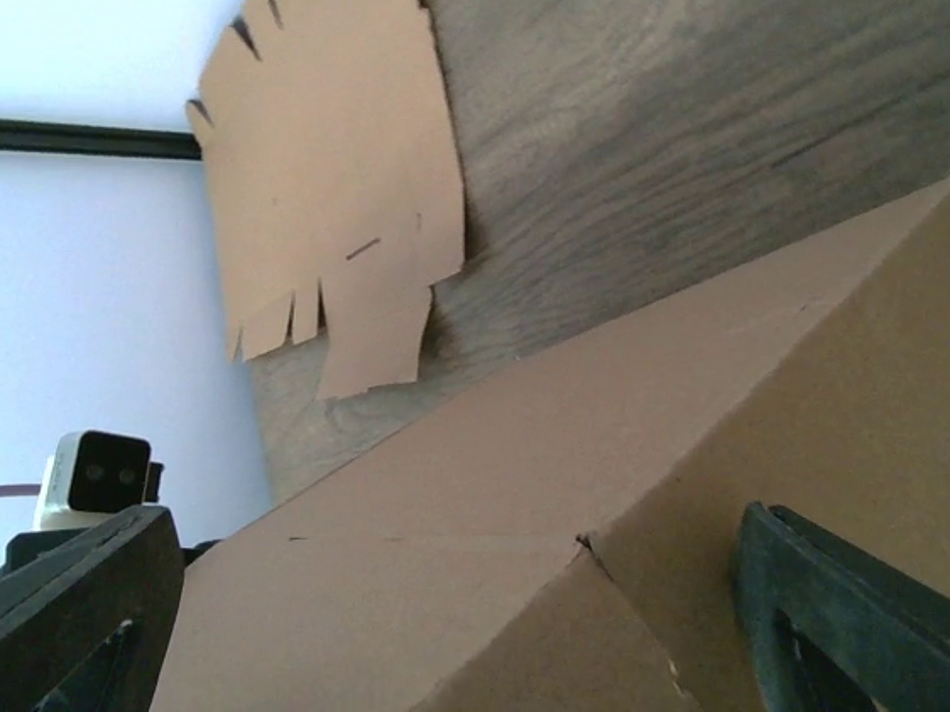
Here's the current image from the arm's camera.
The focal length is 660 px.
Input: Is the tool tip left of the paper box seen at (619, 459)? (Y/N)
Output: Y.
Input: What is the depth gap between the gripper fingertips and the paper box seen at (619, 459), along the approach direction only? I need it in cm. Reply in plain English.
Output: In the gripper's forward direction, the gap from the tips to the paper box seen at (619, 459) measures 2.1 cm.
